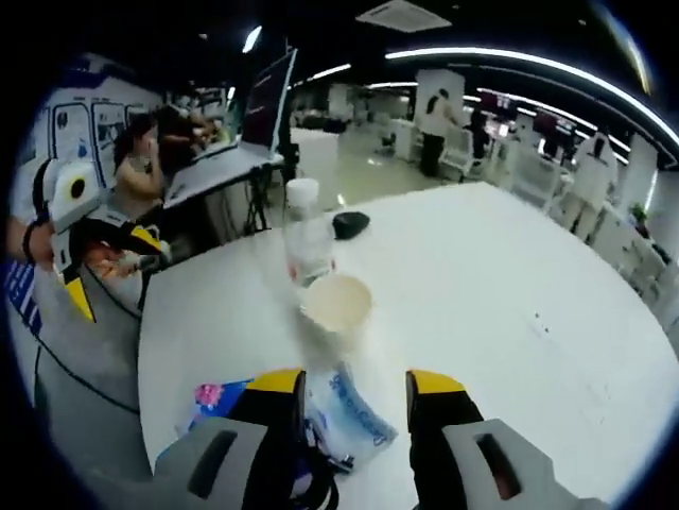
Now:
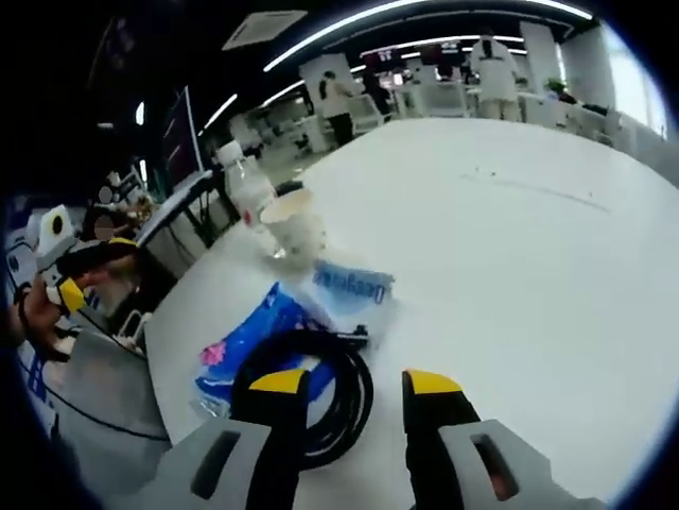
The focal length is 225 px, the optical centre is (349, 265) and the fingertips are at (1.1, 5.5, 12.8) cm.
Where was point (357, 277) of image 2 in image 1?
[368, 417]
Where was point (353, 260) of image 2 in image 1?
[372, 390]
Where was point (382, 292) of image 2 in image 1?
[383, 439]
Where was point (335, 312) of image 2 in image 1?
[337, 428]
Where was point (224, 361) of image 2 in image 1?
[217, 406]
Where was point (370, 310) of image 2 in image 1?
[366, 444]
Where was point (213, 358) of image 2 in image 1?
[208, 399]
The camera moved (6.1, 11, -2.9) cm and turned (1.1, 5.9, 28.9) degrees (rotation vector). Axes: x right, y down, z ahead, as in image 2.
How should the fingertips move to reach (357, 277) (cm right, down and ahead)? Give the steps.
Same point in image 1: (368, 417)
Lens distortion: too large to triangulate
Depth: about 20.3 cm
Right of the camera = (x - centre x) * depth / focal length = (357 - 349) * 20.3 / 225 = 0.7 cm
Down from the camera = (y - centre y) * depth / focal length = (277 - 265) * 20.3 / 225 = 1.1 cm
Offset = (right, down, depth) - fingertips = (0.7, 1.1, 20.3) - (1.1, 5.5, 12.8) = (-0.4, -4.4, 7.5) cm
If I closed now, would that point be between the fingertips? no
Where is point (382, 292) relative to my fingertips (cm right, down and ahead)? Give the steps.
Same point in image 1: (383, 439)
Lens distortion: too large to triangulate
Depth: about 18.8 cm
Right of the camera = (x - centre x) * depth / focal length = (382 - 349) * 18.8 / 225 = 2.8 cm
Down from the camera = (y - centre y) * depth / focal length = (292 - 265) * 18.8 / 225 = 2.3 cm
Offset = (right, down, depth) - fingertips = (2.8, 2.3, 18.8) - (1.1, 5.5, 12.8) = (1.7, -3.2, 6.0) cm
If I closed now, would that point be between the fingertips? no
